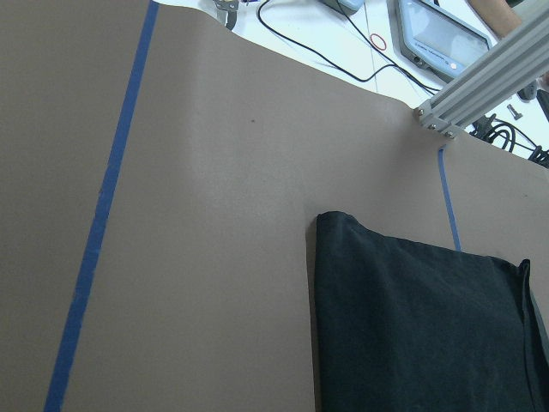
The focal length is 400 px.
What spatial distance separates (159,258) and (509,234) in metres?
0.48

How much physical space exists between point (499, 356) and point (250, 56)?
1.413ft

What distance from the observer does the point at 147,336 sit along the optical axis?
0.28 m

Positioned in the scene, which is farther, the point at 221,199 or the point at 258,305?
the point at 221,199

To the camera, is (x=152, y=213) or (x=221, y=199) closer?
(x=152, y=213)

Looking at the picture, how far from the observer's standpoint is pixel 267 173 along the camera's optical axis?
0.40m

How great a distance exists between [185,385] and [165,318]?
0.05 meters

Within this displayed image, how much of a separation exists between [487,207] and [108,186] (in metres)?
0.48

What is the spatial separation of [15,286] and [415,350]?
1.099ft

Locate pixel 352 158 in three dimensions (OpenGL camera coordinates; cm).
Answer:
(8.9, 5.8, -46.2)

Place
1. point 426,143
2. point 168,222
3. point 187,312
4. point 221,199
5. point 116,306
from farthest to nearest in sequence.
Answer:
point 426,143
point 221,199
point 168,222
point 187,312
point 116,306

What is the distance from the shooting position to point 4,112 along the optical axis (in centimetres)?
30.2

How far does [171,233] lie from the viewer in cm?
32.3

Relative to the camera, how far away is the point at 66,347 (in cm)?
25.8

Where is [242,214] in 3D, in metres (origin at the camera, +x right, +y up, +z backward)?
(-0.030, -0.005, -0.362)

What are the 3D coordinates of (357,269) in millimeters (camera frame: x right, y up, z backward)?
(79, -59, -383)

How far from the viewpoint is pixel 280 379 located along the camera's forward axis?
0.32 meters

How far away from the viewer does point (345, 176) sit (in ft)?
1.46

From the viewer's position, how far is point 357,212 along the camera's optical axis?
1.416 ft

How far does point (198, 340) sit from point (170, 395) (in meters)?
0.04

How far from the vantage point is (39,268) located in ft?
0.89

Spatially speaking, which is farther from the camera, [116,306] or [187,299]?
[187,299]

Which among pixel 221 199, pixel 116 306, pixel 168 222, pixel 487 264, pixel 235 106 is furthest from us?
pixel 487 264
